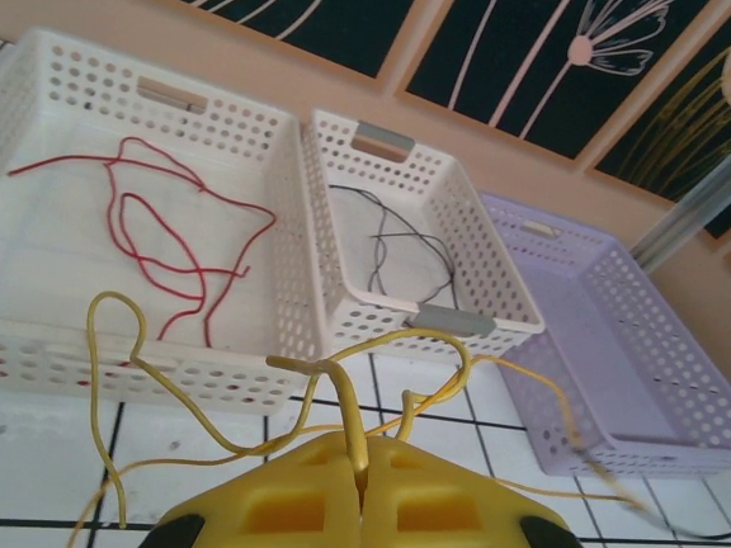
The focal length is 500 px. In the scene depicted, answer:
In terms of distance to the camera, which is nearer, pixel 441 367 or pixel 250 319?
pixel 250 319

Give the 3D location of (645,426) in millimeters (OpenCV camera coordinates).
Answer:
(317, 173, 571)

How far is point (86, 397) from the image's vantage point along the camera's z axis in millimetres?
315

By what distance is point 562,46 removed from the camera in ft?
2.138

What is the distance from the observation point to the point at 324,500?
0.069 metres

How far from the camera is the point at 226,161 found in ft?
1.808

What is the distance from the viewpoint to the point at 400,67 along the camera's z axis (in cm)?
63.6

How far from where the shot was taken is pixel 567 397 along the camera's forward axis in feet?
1.441

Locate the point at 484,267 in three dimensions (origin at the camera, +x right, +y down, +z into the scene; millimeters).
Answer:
(130, -8, 557)

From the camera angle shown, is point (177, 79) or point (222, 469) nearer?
point (222, 469)

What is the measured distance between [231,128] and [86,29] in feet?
0.666

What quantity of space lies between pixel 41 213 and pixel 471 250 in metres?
0.427

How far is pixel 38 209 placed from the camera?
0.400 m

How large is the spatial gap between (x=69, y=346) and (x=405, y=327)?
251 millimetres

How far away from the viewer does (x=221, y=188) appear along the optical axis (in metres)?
0.522

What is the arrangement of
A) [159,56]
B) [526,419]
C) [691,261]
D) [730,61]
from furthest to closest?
[691,261]
[730,61]
[159,56]
[526,419]

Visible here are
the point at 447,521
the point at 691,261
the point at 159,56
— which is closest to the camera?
the point at 447,521

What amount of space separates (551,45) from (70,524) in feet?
2.297

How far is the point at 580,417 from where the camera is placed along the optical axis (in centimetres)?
42.3

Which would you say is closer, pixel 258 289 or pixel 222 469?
pixel 222 469

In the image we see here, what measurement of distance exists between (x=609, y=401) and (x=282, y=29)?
1.870 ft

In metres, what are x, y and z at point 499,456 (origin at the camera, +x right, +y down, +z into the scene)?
(0.119, 0.161, 0.445)

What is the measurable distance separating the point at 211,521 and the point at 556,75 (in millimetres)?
738
